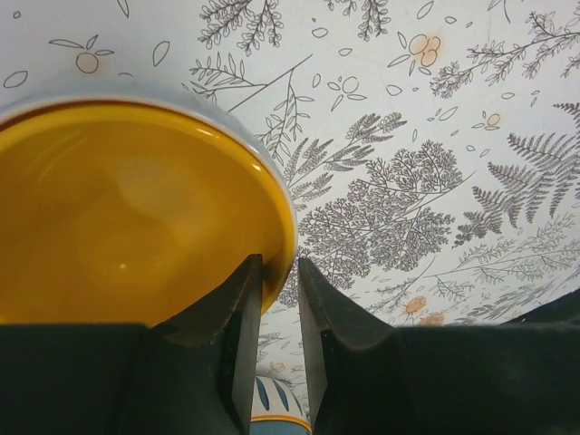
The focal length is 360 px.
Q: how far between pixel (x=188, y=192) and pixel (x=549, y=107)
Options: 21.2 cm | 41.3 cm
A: 21.2 cm
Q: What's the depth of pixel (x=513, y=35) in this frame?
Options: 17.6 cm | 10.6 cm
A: 17.6 cm
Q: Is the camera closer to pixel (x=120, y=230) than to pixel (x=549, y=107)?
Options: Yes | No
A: Yes
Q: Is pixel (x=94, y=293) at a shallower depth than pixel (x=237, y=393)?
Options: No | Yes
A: No
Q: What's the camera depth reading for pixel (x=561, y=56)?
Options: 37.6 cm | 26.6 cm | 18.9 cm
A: 18.9 cm
